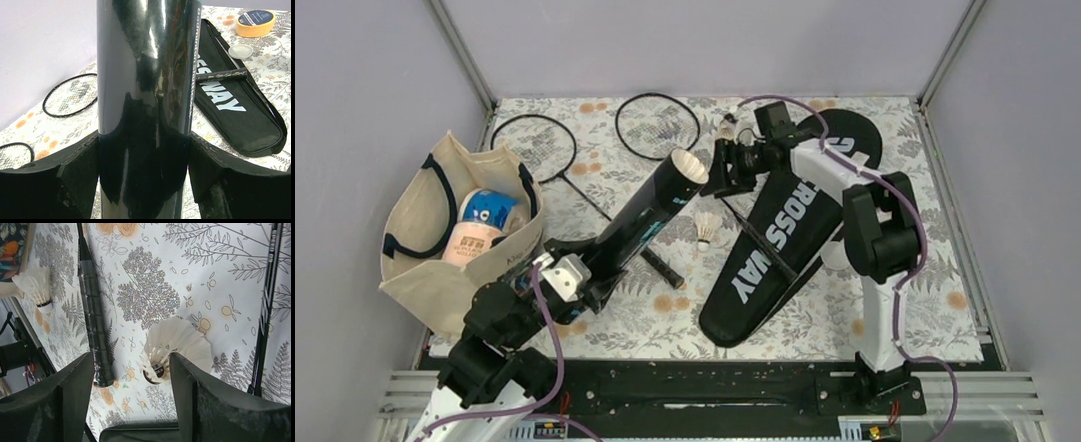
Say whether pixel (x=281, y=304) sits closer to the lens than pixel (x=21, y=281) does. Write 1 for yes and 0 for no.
1
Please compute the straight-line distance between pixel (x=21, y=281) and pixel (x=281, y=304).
37.3 centimeters.
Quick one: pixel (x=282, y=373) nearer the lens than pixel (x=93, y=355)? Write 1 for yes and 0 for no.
1
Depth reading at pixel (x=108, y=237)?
27.8 centimeters.
